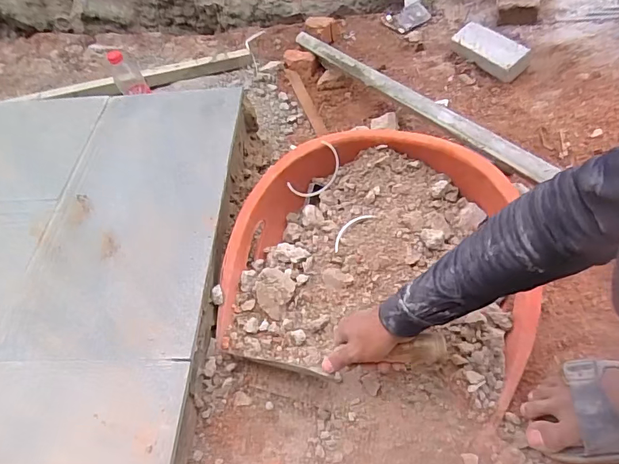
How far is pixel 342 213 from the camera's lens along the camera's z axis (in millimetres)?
702

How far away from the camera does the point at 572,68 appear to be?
102.3cm

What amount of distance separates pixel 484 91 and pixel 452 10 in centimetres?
38.8

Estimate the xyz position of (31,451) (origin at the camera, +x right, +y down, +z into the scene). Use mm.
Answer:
(-335, 264, 521)

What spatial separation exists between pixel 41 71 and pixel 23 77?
0.060m

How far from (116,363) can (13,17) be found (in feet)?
7.961

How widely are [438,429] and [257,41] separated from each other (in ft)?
4.020

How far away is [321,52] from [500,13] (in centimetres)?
48.4

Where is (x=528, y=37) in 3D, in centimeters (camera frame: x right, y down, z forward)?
(56.4, -50.2, 111.2)

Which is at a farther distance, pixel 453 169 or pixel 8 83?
pixel 8 83

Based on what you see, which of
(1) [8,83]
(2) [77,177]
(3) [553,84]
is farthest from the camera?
(1) [8,83]

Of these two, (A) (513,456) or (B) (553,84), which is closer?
(A) (513,456)

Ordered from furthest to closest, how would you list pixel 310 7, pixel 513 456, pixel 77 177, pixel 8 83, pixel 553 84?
pixel 310 7 > pixel 8 83 > pixel 553 84 > pixel 77 177 > pixel 513 456

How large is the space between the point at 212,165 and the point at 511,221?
0.565 m

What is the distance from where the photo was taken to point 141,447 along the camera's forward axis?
0.511m

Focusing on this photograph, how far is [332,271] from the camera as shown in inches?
25.39

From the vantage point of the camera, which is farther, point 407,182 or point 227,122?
point 227,122

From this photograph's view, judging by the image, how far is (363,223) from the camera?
0.661 meters

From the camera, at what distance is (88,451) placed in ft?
1.693

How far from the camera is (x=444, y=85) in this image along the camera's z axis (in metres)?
1.136

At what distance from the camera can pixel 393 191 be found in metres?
0.662

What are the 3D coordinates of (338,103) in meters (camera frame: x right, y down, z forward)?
(0.077, -0.344, 1.152)

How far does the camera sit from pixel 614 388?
1.521ft
